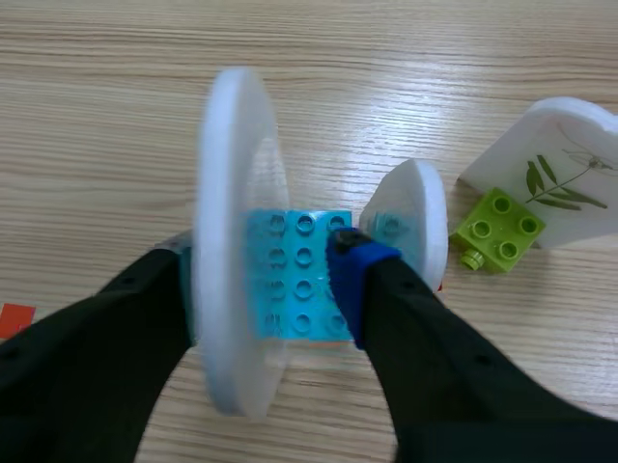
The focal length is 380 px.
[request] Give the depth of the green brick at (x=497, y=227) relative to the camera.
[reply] I'd say 19 cm.
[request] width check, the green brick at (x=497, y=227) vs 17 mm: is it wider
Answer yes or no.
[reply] yes
